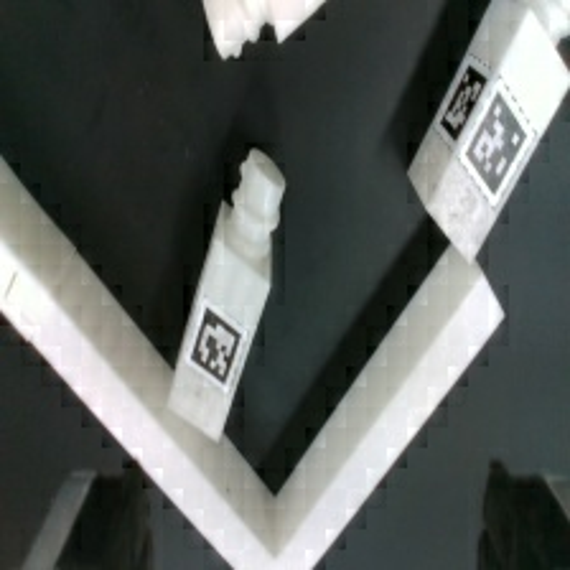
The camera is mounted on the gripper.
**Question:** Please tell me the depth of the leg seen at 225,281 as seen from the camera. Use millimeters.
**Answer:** Approximately 195 millimeters.

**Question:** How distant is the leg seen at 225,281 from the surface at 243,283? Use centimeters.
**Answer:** About 0.9 centimeters, straight-line.

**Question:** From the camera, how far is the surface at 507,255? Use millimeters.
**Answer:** Close to 231 millimeters.

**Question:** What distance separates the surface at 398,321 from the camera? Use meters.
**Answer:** The camera is 0.237 meters from the surface at 398,321.

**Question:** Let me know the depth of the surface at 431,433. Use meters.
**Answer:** 0.262 meters.

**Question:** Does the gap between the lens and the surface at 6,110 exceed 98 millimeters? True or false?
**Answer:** True.

